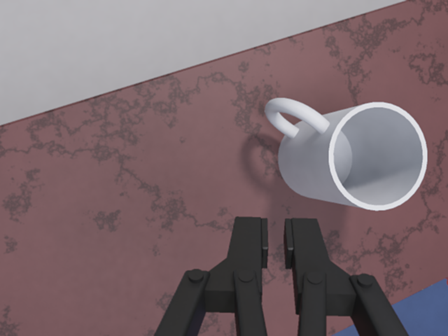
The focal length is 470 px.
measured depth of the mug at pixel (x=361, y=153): 38.7 cm.
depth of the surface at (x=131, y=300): 37.4 cm.
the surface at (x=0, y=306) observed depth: 35.7 cm.
